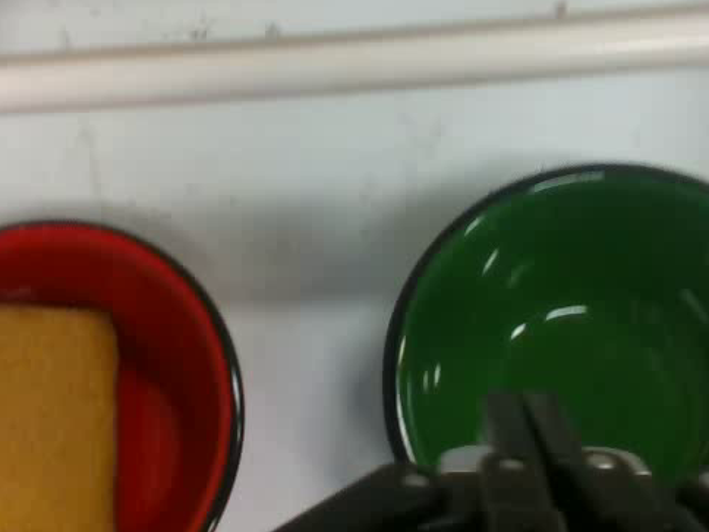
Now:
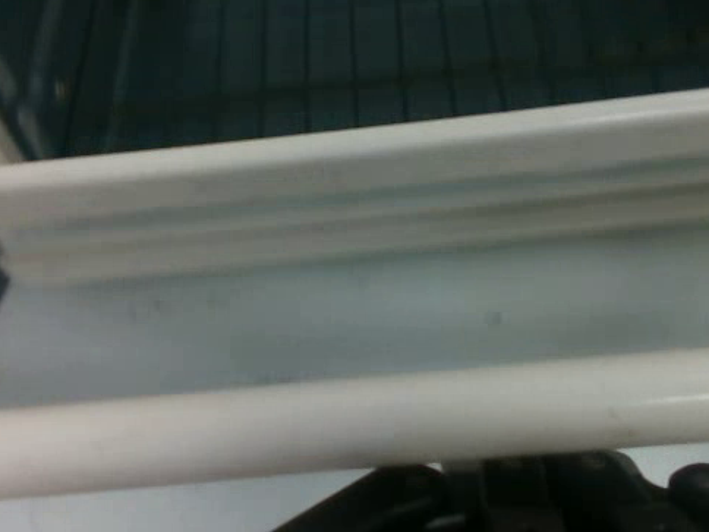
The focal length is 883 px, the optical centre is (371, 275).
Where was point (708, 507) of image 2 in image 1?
on the gripper
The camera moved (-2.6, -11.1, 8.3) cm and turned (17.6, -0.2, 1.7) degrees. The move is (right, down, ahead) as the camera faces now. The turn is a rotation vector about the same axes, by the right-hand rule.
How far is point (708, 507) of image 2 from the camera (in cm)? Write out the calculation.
In image 1: it moves with the camera, so can't triangulate
Depth ~ 12.9 cm
